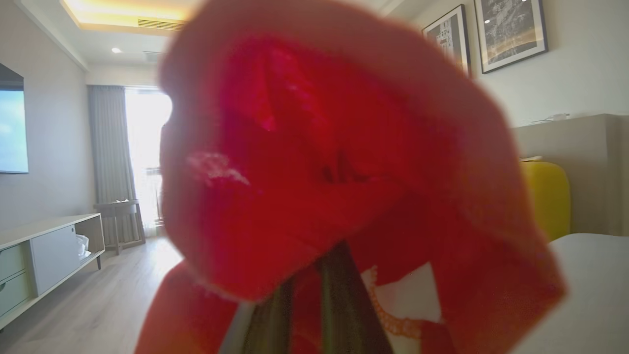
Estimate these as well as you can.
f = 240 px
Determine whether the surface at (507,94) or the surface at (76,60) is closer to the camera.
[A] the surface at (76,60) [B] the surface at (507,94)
[B] the surface at (507,94)
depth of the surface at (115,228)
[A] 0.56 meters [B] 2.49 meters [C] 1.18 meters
[B] 2.49 meters
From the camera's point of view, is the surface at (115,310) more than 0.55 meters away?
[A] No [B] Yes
[B] Yes
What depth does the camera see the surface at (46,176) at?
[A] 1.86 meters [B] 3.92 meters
[A] 1.86 meters
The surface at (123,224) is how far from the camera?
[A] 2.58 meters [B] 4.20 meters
[A] 2.58 meters
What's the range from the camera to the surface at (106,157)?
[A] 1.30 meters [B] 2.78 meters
[B] 2.78 meters
